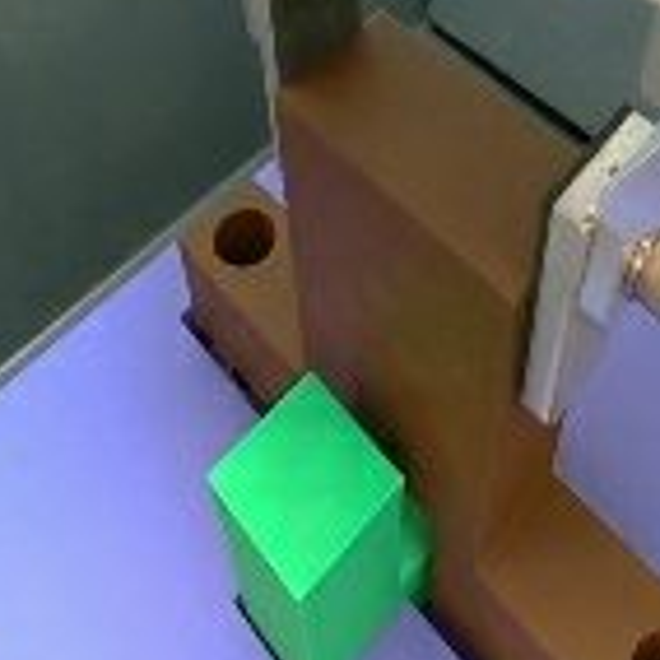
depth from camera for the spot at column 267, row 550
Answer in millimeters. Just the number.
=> 148
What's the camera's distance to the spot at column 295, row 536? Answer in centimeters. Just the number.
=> 14.8
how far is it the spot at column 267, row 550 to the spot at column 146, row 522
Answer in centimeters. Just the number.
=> 7.7
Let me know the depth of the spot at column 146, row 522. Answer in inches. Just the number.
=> 8.4
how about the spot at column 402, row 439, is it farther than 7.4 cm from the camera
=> yes
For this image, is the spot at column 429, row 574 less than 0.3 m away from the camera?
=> yes
